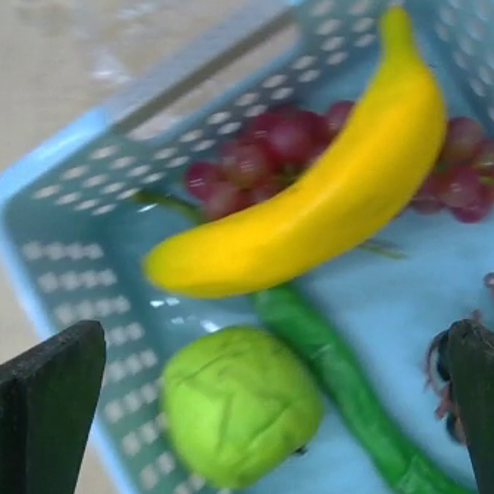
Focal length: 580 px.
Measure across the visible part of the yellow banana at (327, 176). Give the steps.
True span ≈ 12.5 cm
Opposite edges: (210, 297), (431, 71)
Apparent span = √((431 − 210)² + (297 − 71)²) = 316 px
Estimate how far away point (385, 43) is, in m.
0.226
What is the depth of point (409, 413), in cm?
27.4
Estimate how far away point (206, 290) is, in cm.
24.4
